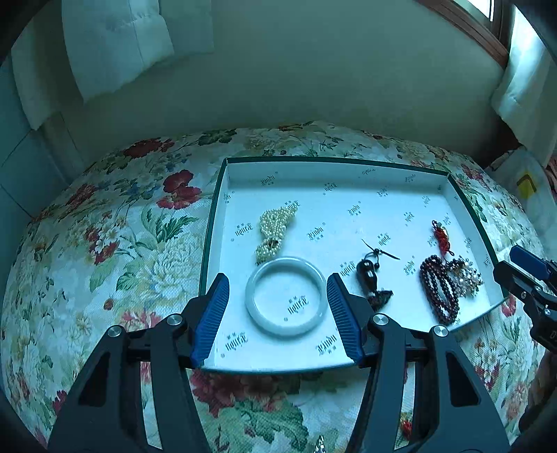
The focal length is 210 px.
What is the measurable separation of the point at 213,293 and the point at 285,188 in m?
0.179

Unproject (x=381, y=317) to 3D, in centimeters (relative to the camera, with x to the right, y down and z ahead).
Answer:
(4.1, 3.7, 7.4)

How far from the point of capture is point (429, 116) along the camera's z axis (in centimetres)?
40.7

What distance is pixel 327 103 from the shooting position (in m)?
0.390

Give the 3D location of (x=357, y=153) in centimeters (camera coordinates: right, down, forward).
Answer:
(12.5, -11.5, 31.3)

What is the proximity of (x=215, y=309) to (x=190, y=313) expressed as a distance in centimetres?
1.5

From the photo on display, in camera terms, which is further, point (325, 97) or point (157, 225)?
point (325, 97)

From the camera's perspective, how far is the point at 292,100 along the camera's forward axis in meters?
0.380

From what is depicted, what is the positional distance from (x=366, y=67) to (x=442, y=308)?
44.2 cm

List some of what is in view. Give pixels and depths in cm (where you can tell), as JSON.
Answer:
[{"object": "cord", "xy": [370, 278]}, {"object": "floral cushion", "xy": [104, 244], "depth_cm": 19.6}, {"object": "shallow white tray", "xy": [348, 181], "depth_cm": 26.1}, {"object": "dark red bead string", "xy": [438, 289]}, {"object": "pale jade bangle", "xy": [285, 296]}, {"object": "crystal pearl brooch", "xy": [468, 277]}]

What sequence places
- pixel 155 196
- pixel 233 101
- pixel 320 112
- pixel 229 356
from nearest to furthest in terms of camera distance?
pixel 229 356
pixel 155 196
pixel 233 101
pixel 320 112

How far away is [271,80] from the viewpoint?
346mm

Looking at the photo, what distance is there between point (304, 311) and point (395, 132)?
0.493m

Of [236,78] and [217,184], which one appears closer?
[217,184]

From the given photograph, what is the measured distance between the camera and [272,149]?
31.4 centimetres

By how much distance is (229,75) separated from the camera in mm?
326

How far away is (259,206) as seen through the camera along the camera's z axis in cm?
23.4

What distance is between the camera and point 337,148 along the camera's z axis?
318mm
